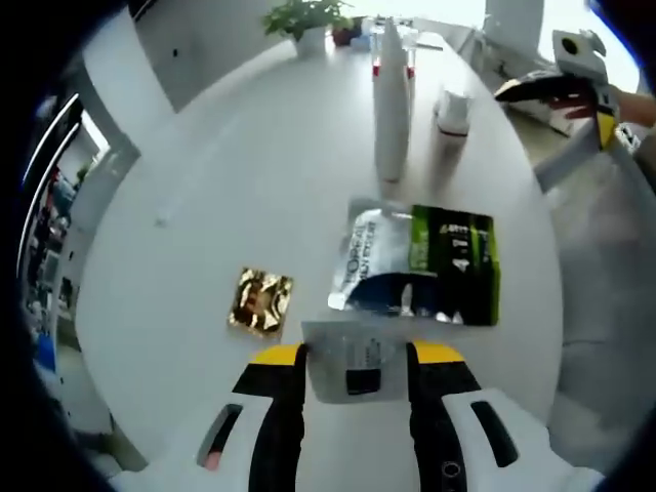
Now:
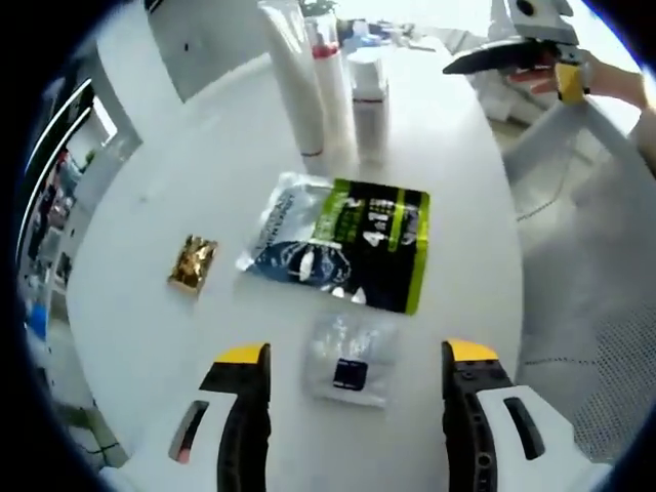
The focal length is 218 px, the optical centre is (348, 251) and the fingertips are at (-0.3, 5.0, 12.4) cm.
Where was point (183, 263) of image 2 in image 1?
[247, 302]
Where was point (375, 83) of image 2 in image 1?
[463, 118]
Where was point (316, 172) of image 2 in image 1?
[390, 198]
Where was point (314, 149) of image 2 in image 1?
[396, 176]
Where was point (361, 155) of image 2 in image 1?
[433, 181]
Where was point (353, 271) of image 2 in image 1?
[448, 296]
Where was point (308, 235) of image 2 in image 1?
[403, 265]
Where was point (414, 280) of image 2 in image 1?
[494, 298]
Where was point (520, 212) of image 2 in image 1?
[556, 230]
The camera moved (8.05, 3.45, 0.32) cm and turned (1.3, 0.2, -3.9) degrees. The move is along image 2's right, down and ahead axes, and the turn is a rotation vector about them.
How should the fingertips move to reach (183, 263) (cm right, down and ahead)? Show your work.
Match in image 1: (247, 302)
Lens distortion: too large to triangulate
Estimated depth ≈ 19.2 cm
Right of the camera ≈ -18.4 cm
Down from the camera ≈ 1.3 cm
Offset = (right, down, depth) − fingertips = (-18.4, 1.3, 19.2) − (-0.3, 5.0, 12.4) = (-18.1, -3.7, 6.8) cm
Would closing now pinch that exact spot? no
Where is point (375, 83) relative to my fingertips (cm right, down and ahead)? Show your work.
Match in image 1: (463, 118)
Lens distortion: too large to triangulate
Estimated depth ≈ 13.6 cm
Right of the camera ≈ 2.2 cm
Down from the camera ≈ -13.6 cm
Offset = (right, down, depth) − fingertips = (2.2, -13.6, 13.6) − (-0.3, 5.0, 12.4) = (2.5, -18.6, 1.2) cm
Would closing now pinch that exact spot? no
